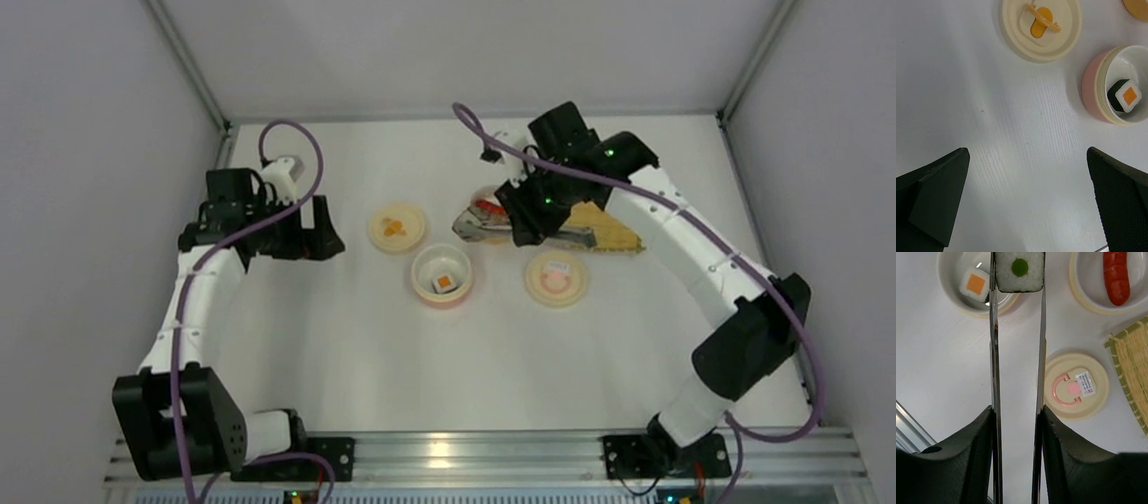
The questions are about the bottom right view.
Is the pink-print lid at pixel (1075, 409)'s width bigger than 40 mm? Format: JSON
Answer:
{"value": true}
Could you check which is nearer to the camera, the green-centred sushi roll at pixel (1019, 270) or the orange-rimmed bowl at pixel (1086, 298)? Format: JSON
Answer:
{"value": "green-centred sushi roll"}
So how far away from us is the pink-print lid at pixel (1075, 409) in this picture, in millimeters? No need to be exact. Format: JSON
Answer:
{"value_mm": 345}
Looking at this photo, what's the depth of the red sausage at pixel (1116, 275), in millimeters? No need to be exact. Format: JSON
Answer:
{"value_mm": 253}
